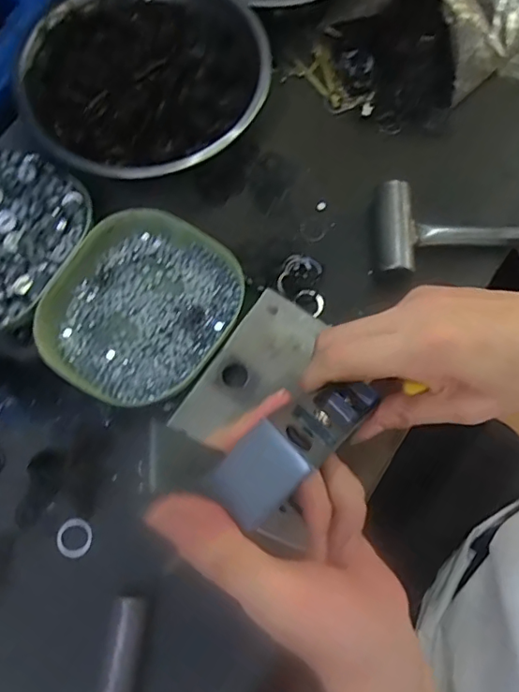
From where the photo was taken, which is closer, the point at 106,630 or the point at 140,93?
the point at 106,630

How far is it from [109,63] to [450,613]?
53.4 centimetres

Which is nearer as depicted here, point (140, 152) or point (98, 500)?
point (98, 500)

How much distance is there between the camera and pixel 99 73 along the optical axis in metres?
0.457

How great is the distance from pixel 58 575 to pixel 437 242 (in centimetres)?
38.9

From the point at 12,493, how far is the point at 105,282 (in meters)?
0.181

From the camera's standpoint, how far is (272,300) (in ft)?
1.396

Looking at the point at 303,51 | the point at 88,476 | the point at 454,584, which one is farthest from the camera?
the point at 303,51

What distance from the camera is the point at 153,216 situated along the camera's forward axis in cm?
44.3

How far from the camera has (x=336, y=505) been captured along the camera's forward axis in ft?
0.854

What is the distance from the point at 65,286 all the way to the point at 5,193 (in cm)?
9.1

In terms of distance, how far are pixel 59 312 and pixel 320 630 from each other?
1.059 feet

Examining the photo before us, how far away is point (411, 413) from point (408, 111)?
309mm

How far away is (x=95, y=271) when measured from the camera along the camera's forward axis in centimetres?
44.9

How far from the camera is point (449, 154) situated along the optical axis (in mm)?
497

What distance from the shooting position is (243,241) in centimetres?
46.5

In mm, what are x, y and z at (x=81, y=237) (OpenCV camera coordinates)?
(-143, -86, 439)

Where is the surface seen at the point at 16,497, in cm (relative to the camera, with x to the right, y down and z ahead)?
(-18.3, 11.5, 40.0)

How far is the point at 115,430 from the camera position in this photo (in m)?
0.412

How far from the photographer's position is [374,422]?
323 mm

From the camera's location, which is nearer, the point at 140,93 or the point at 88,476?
the point at 88,476

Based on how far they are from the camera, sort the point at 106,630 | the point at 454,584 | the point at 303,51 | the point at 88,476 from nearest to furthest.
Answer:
the point at 106,630 → the point at 88,476 → the point at 454,584 → the point at 303,51

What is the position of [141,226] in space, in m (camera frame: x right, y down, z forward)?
(-0.096, -0.097, 0.449)
